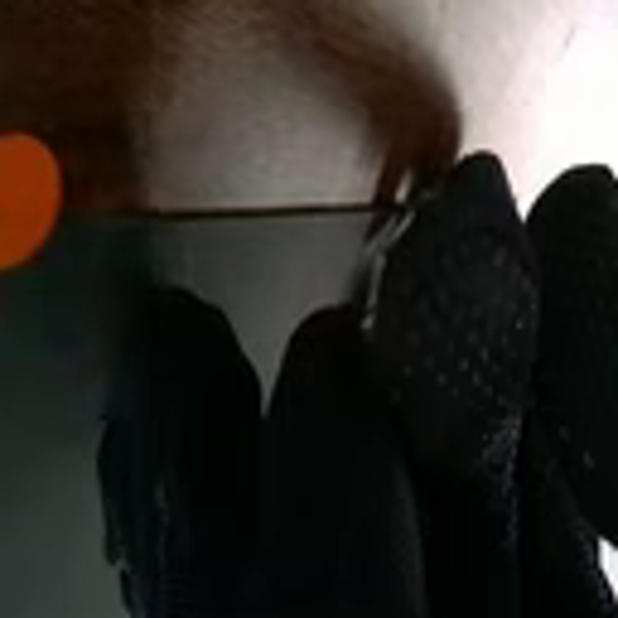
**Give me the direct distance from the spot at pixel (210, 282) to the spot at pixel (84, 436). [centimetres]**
Somewhere around 2.9 centimetres.

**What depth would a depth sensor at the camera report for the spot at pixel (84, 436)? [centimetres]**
Somewhere near 11.3 centimetres.

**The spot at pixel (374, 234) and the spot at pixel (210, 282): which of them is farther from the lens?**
The spot at pixel (374, 234).

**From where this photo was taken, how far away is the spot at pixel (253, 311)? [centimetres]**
About 12.9 centimetres from the camera.

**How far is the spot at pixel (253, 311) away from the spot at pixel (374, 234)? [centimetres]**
Roughly 3.7 centimetres.

